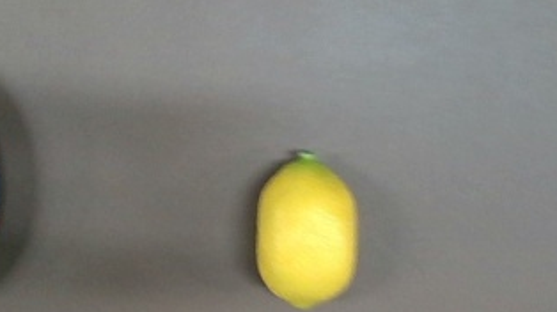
The real-world length of the lemon located at <307, 208> comes to approximately 9.1 centimetres.
Measured across, the lemon located at <307, 208> comes to 5.6 centimetres.
Along the camera's viewing axis, the lemon located at <307, 208> is 38.2 centimetres out.
